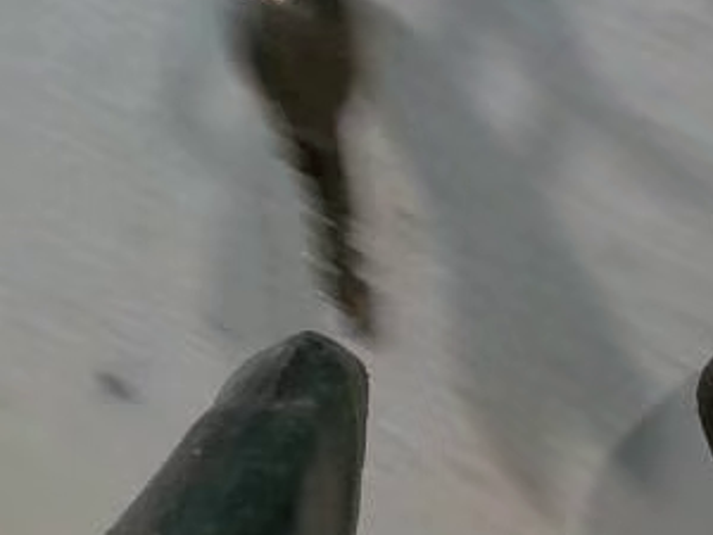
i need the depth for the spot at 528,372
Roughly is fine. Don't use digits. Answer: Thirteen centimetres.
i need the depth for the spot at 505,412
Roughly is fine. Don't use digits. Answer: Thirteen centimetres.
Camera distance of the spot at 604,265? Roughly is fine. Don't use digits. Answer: Twelve centimetres.
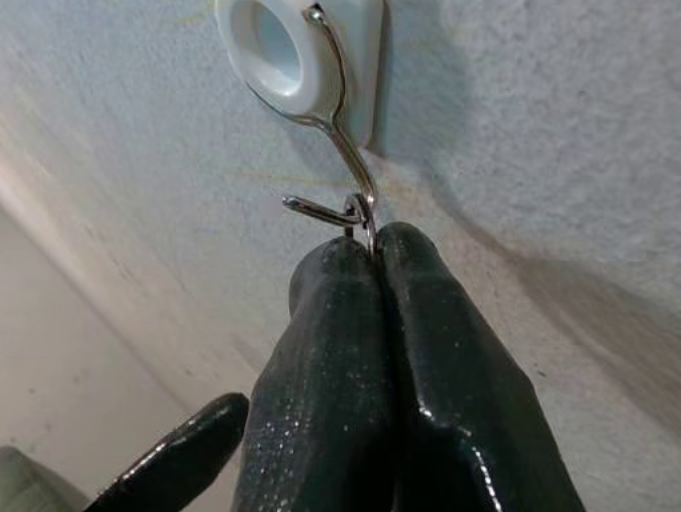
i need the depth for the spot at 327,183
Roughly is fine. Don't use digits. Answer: Sixteen centimetres.
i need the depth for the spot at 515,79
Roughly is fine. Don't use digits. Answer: Nine centimetres.
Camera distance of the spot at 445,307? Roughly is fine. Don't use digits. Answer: Seven centimetres.
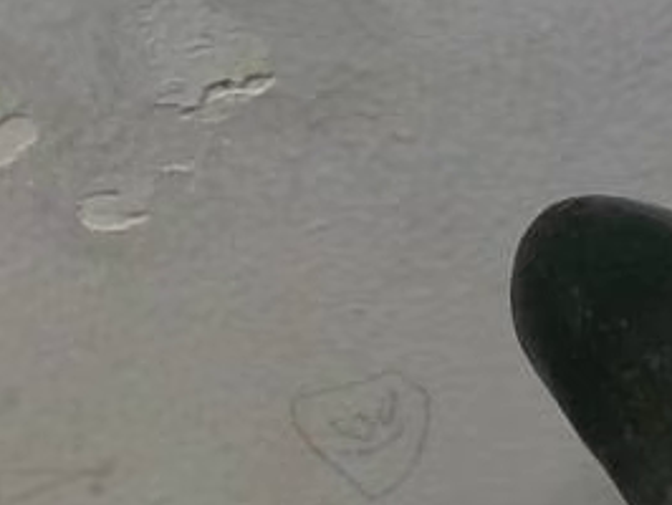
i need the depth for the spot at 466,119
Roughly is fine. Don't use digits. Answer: Nineteen centimetres.
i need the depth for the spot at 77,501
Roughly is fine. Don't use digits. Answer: Twenty-four centimetres.
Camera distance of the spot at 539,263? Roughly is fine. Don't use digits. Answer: Ten centimetres.
